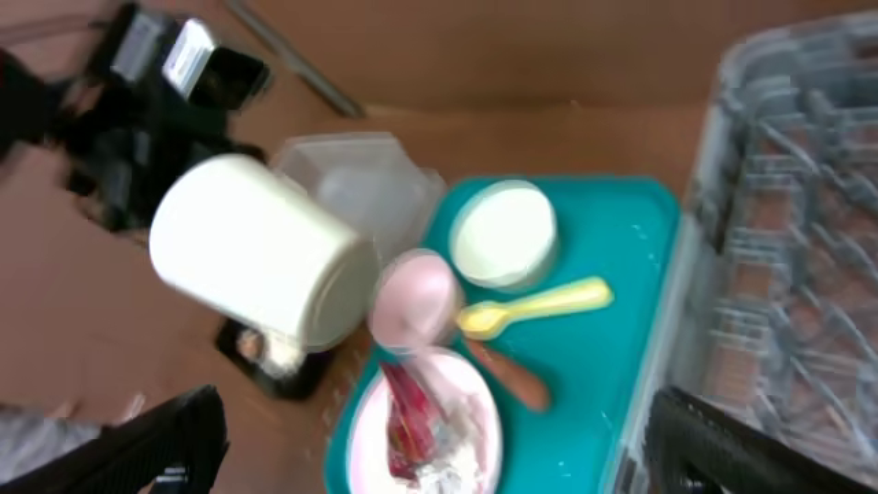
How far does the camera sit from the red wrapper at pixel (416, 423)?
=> 42.6 centimeters
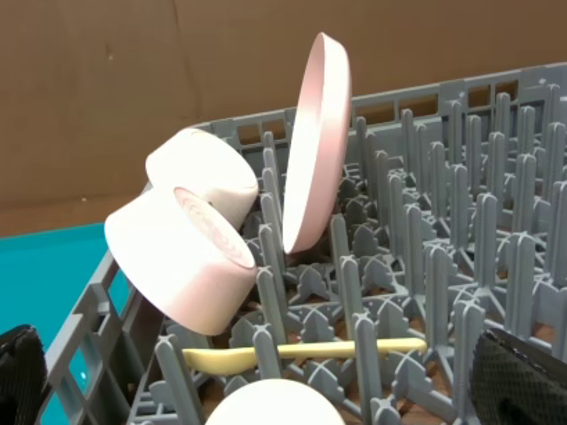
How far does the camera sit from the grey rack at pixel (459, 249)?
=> 39.2 centimeters
